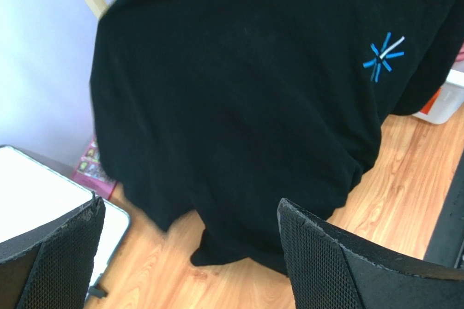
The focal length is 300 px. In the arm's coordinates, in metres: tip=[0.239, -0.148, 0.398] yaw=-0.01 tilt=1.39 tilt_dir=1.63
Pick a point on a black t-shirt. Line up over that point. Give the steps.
Black t-shirt: at (250, 88)
Where the gripper would land: (286, 292)
Offset right in the image ≈ 0.021 m (measured parallel to the ground, though from here the point appears left of the landing spot)
Offset up in the image ≈ 0.164 m
Image right, in the arm's axes = (cos(yaw), sin(yaw)) = (cos(-0.01), sin(-0.01)) = (1.000, -0.010)
Image up, in the arm's axes = (-sin(yaw), cos(yaw)) = (0.010, 1.000)
Move = offset right · image right + offset up · image up = 0.021 · (1.000, -0.010) + 0.164 · (0.010, 1.000) = (0.023, 0.164) m
Target = tip + move = (0.239, -0.148) + (0.023, 0.164) = (0.262, 0.016) m
Distance to move = √(0.023² + 0.164²) = 0.166 m
Lined up before moving (within 0.02 m)? 0.166 ≥ 0.02, so no
